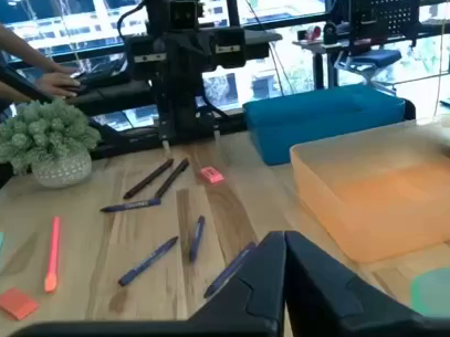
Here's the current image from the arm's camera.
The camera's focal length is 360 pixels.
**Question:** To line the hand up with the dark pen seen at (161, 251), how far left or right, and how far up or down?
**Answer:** 11.7 centimeters to the left and 16.2 centimeters down.

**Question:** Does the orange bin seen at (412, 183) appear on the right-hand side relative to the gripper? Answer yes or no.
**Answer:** Yes.

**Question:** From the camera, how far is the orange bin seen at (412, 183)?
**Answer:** About 49.0 centimeters.

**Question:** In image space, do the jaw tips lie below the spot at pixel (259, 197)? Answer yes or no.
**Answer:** Yes.

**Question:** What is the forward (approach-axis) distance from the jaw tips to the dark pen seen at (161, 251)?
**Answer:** About 26.3 centimeters.

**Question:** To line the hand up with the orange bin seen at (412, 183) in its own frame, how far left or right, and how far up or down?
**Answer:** 20.6 centimeters to the right and 11.6 centimeters down.

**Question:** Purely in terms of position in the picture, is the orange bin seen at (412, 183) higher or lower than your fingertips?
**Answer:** Higher.

